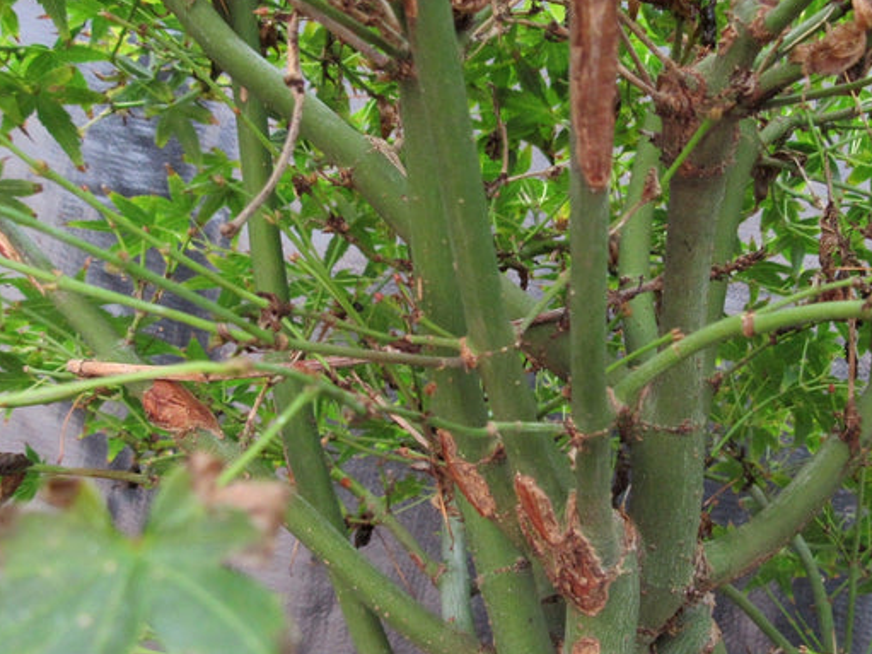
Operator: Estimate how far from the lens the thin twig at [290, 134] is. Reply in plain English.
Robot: Along the camera's viewing axis, the thin twig at [290, 134] is 30 cm out.
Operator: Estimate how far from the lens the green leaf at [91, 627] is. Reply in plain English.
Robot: Along the camera's viewing axis, the green leaf at [91, 627] is 19 cm out.
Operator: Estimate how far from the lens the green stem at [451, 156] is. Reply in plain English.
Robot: Along the camera's viewing axis, the green stem at [451, 156] is 32 cm out.
